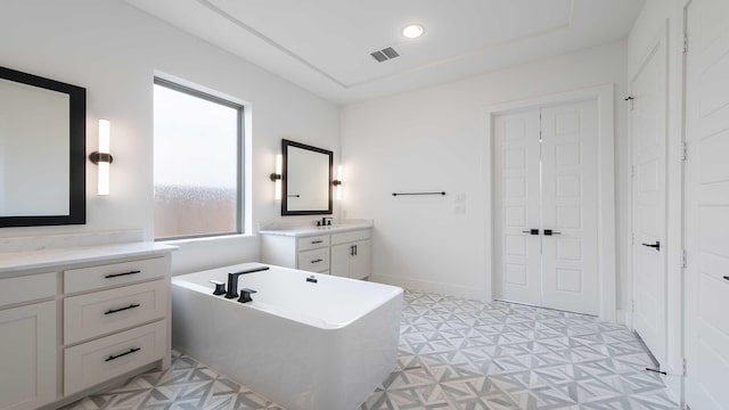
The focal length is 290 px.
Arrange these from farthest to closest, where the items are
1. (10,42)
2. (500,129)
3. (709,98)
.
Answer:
1. (500,129)
2. (10,42)
3. (709,98)

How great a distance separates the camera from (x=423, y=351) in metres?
2.25

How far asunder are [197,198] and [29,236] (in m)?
1.16

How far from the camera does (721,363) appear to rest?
1321 mm

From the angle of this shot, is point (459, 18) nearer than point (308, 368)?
No

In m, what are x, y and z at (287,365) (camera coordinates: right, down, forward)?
(-0.41, 0.86, 1.58)

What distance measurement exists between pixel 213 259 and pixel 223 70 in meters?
1.84

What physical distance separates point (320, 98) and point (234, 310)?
311 cm

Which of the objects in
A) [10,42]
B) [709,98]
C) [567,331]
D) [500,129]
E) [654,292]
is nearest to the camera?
[709,98]

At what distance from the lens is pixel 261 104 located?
324 centimetres

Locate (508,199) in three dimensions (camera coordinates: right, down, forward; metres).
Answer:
(1.63, -0.06, 3.32)

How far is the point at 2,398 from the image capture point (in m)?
1.36

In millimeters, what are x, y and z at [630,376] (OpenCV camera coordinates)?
(1733, 1117, 1913)

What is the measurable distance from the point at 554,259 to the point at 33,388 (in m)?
4.00

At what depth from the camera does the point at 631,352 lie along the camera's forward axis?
222 cm

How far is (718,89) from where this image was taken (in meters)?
1.35

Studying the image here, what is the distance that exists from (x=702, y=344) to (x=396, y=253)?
9.19ft

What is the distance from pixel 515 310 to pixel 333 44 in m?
3.26

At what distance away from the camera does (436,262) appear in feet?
12.1

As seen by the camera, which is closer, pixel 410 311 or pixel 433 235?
pixel 410 311

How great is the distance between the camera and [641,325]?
7.71 ft

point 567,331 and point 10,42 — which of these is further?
point 567,331

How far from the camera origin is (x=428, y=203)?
375 centimetres
